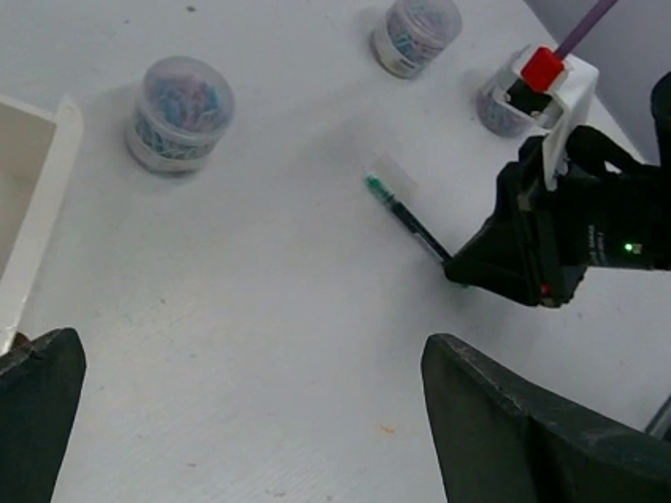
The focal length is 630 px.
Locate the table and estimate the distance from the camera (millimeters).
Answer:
[253, 414], 376 millimeters

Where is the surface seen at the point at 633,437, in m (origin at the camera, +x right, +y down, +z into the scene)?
(0.041, 0.026, 0.089)

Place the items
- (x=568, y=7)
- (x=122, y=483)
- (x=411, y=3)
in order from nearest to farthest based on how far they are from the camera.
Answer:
1. (x=122, y=483)
2. (x=411, y=3)
3. (x=568, y=7)

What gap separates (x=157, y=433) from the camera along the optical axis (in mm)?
344

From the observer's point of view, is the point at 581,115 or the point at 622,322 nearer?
the point at 581,115

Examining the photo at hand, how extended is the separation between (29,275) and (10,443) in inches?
7.33

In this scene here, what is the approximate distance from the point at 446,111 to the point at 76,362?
18.98 inches

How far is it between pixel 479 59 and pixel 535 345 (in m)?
0.28

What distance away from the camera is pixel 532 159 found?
39.6 cm

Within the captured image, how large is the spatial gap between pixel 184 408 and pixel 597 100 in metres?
0.57

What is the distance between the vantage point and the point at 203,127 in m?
0.38

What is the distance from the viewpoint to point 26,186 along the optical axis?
0.36m

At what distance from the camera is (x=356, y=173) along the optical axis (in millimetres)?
493

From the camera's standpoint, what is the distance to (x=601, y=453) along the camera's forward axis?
79 mm

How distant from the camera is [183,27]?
18.33 inches

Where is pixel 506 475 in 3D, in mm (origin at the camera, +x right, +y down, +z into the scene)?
(27, 35, 99)

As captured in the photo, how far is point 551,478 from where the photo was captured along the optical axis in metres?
0.08

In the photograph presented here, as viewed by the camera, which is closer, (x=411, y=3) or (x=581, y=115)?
(x=581, y=115)
